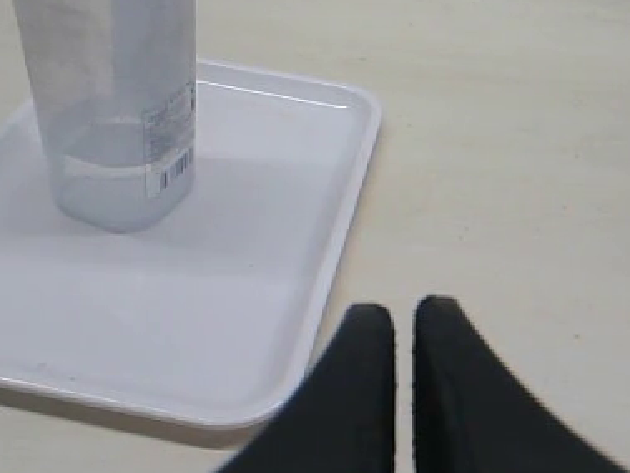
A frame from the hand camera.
What distance separates the point at column 75, row 438 from the camera? Answer: 32.2 centimetres.
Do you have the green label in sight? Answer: Nope.
what depth is the point at column 92, row 256 at Answer: 39.4 centimetres.
Point to a small barcode label, then give the depth in cm. Answer: column 175, row 160, 39.6 centimetres
